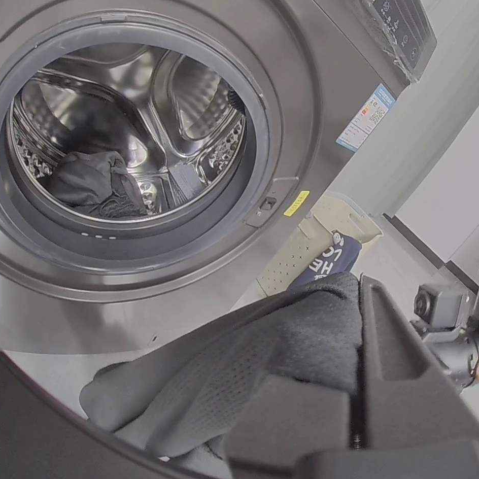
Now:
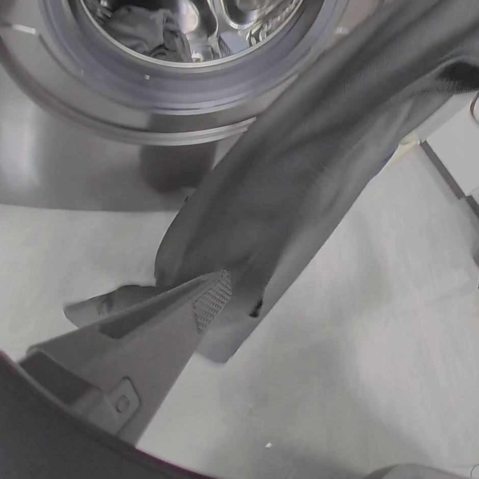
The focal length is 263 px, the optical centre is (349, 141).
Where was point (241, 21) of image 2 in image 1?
[188, 150]
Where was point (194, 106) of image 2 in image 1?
[143, 269]
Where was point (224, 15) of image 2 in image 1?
[171, 147]
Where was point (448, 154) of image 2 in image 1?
[418, 226]
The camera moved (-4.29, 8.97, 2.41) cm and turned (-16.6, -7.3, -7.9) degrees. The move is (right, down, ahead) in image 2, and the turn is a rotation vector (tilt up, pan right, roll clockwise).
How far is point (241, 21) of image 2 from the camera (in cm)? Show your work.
In image 1: (188, 150)
Lens distortion: too large to triangulate
Estimated depth ~ 55.8 cm
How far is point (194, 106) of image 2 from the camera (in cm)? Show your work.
In image 1: (143, 269)
Lens distortion: too large to triangulate
Estimated depth ~ 32.1 cm
